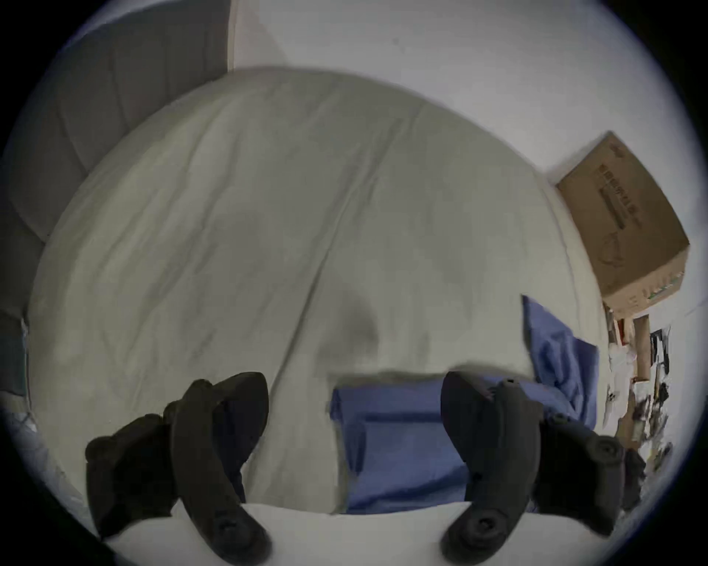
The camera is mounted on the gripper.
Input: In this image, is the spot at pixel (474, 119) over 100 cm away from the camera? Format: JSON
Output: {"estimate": false}
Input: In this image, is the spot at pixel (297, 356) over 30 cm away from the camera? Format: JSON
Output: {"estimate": false}
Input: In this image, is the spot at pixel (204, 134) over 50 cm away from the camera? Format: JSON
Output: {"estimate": false}
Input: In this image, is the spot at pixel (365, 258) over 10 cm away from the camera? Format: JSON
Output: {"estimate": true}
